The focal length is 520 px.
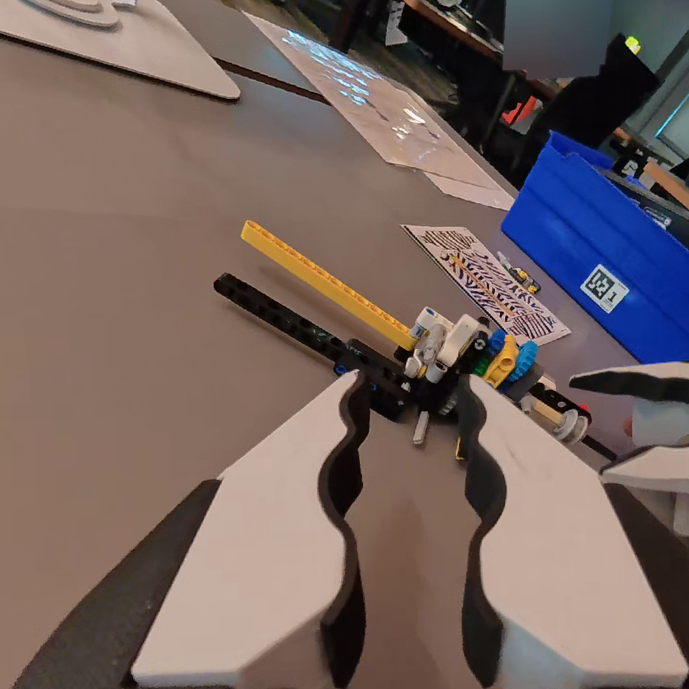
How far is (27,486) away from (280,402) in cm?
9.5

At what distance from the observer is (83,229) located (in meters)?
0.260

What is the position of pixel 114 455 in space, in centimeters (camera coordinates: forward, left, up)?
(17.9, 7.3, -3.9)

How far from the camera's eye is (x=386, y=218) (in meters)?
0.440

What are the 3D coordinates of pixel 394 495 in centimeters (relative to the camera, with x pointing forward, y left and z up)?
(21.6, -2.3, -6.7)

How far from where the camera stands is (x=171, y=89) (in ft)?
1.386

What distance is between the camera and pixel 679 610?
6.0 cm

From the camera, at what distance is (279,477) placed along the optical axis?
0.311 ft

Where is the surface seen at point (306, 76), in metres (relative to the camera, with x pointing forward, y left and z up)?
(0.615, 0.030, 0.272)

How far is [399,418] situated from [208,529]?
18.0 centimetres

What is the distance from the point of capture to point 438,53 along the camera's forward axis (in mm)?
2436

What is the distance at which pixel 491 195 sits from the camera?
661mm

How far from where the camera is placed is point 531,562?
7.0cm

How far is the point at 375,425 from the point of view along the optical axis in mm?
245
